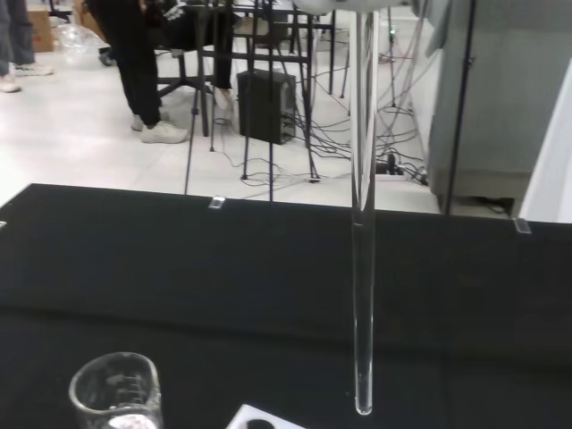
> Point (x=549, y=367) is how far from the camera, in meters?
0.606 meters
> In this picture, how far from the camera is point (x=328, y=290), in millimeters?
722 millimeters
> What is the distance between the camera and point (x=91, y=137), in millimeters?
3198 millimeters
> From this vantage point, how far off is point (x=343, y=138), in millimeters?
3297 millimeters
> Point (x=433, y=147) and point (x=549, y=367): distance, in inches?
72.8 inches
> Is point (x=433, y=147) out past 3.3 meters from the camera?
no
